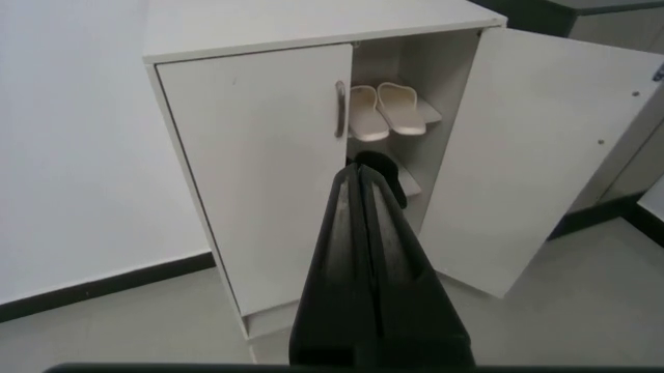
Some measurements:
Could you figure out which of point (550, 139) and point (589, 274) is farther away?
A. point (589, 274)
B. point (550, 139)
A
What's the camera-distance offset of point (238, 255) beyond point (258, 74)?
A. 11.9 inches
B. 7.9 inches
B
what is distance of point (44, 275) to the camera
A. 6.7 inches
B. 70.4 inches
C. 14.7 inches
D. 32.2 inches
D
